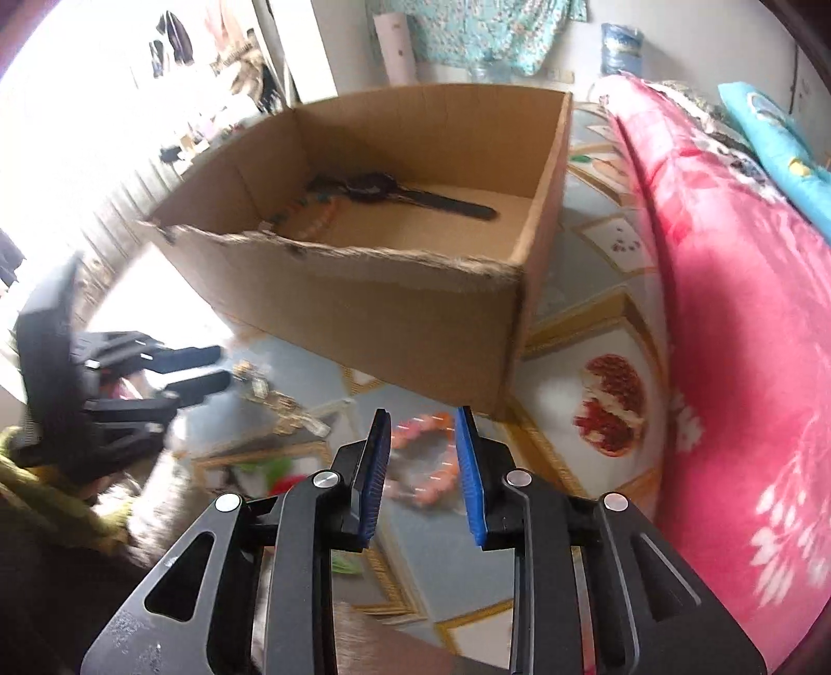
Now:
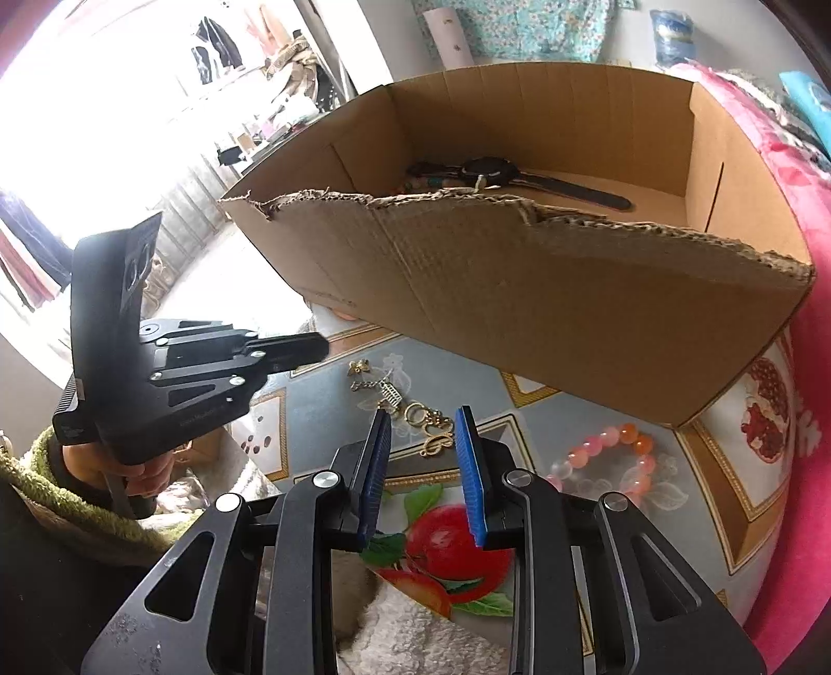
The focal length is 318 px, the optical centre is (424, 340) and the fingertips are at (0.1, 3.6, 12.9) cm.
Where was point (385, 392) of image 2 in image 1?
[256, 383]
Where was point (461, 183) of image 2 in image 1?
[346, 198]
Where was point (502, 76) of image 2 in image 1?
[385, 101]
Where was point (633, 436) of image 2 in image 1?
[446, 423]
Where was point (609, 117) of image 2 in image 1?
[479, 133]
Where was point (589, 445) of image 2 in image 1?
[404, 428]
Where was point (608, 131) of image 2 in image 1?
[478, 146]
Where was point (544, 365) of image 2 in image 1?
[370, 360]
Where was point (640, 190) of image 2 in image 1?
[508, 198]
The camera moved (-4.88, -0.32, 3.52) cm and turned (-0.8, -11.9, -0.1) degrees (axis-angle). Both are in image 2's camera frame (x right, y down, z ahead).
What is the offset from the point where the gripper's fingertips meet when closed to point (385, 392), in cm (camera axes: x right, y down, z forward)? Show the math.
Match in image 1: (256, 383)
Lens distortion: too large to triangulate
Estimated depth ~ 17.6 cm
Right of the camera = (x - centre x) * depth / focal length = (385 - 424) * 17.6 / 318 = -2.2 cm
Down from the camera = (y - centre y) * depth / focal length = (392 - 340) * 17.6 / 318 = 2.9 cm
Offset = (right, down, depth) - fingertips = (-2.2, 2.9, 17.6) - (0.1, 3.6, 12.9) = (-2.3, -0.7, 4.7) cm
Between the fingers? no
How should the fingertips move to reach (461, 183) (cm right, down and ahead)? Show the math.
Match in image 1: (346, 198)
Lens distortion: too large to triangulate
Estimated depth ~ 25.2 cm
Right of the camera ~ 3.3 cm
Down from the camera ~ -13.7 cm
Offset = (right, down, depth) - fingertips = (3.3, -13.7, 25.2) - (0.1, 3.6, 12.9) = (3.2, -17.3, 12.3) cm
Between the fingers? no
